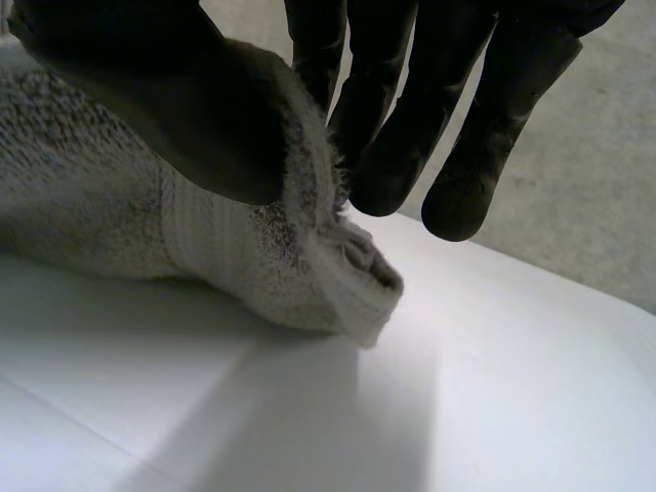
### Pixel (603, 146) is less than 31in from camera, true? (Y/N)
Y

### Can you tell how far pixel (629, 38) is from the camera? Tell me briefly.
In camera coordinates, pixel (629, 38) has a depth of 19.6in.

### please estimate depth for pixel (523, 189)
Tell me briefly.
The camera sees pixel (523, 189) at a depth of 22.7in.

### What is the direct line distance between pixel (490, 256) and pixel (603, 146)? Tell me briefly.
The real-world distance between pixel (490, 256) and pixel (603, 146) is approximately 8.1in.

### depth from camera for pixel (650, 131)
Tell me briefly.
The camera depth at pixel (650, 131) is 20.3in.

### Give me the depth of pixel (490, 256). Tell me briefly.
Measured from the camera, pixel (490, 256) is 22.4in away.

